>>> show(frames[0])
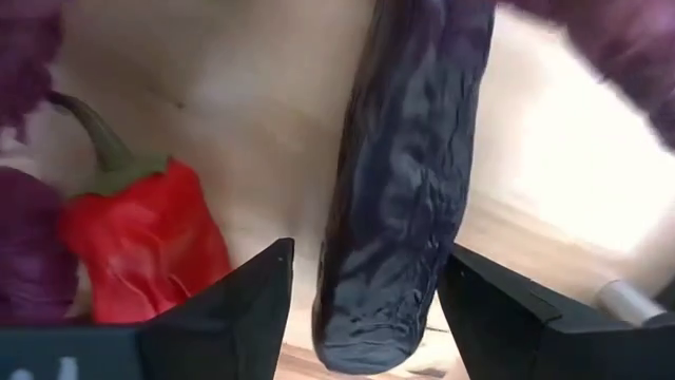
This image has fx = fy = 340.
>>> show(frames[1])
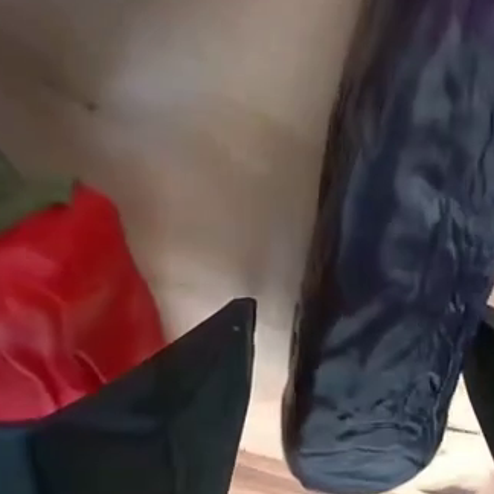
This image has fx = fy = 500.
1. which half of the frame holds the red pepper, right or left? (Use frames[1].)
left
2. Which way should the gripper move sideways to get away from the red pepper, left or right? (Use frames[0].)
right
